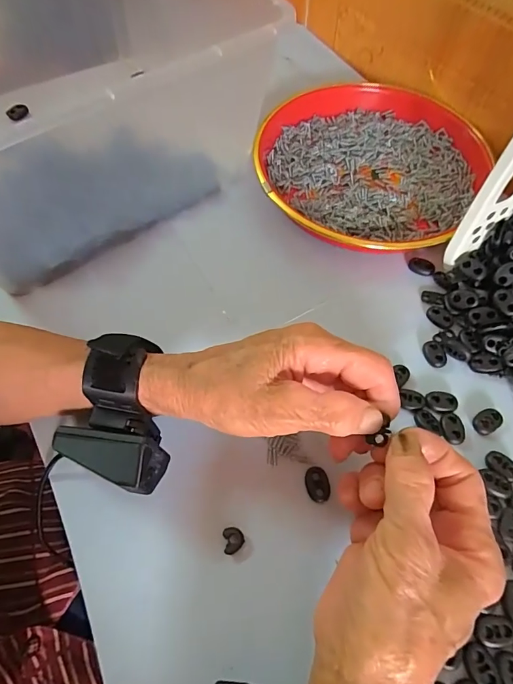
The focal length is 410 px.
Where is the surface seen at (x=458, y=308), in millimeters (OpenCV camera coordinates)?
(160, -26, 327)

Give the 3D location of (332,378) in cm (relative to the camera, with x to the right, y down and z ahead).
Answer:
(4.1, 2.0, 22.4)

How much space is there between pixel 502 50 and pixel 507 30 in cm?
1.5

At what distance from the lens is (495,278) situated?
0.317 meters

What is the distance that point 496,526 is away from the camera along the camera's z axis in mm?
253

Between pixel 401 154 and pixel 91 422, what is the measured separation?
382 mm

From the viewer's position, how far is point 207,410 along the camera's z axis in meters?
0.214

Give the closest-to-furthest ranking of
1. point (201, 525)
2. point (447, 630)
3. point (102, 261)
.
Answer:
point (447, 630)
point (201, 525)
point (102, 261)

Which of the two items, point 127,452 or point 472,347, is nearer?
point 127,452

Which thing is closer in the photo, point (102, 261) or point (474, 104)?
point (102, 261)

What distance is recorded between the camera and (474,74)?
0.392 metres

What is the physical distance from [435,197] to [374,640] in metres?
0.359

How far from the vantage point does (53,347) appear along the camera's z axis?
10.37 inches

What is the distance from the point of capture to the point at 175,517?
0.860ft

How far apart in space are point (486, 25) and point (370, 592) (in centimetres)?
45.2

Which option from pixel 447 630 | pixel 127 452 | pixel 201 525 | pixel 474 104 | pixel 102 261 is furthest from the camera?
pixel 474 104

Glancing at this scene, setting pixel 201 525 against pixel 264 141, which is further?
pixel 264 141

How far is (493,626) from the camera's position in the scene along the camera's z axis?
22.6 centimetres

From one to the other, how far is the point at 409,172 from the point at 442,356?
0.666 feet

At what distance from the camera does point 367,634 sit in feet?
0.547

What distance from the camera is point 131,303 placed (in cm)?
37.6

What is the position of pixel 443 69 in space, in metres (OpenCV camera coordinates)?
(0.191, -0.278, 0.421)

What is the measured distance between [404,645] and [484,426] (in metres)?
0.170
